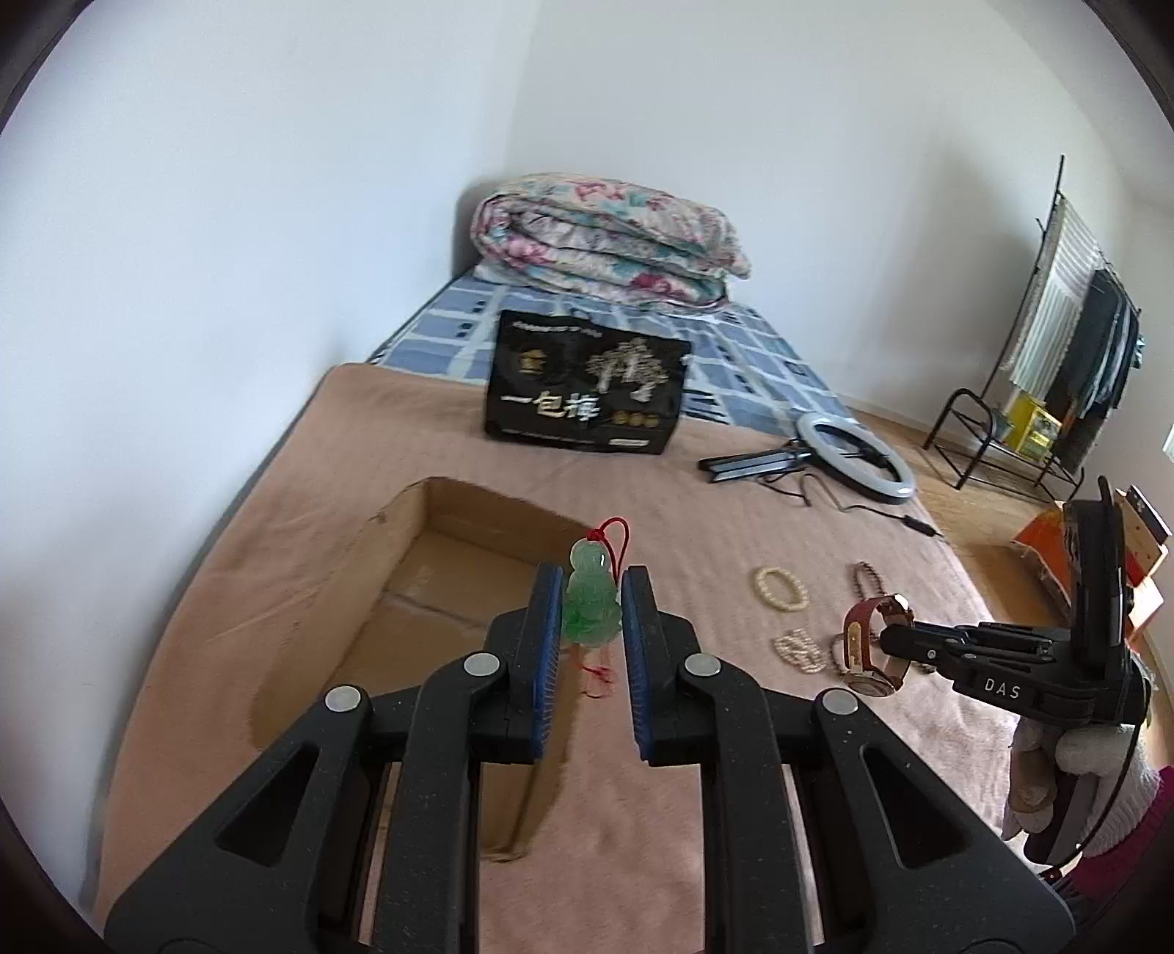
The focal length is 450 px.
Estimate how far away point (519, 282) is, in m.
1.107
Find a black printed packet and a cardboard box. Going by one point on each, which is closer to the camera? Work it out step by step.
Black printed packet: at (569, 382), depth ≈ 51.3 cm
Cardboard box: at (450, 555), depth ≈ 37.2 cm
Comparison: 37.2 < 51.3
Answer: cardboard box
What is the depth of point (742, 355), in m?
1.060
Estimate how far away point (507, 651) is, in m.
0.080
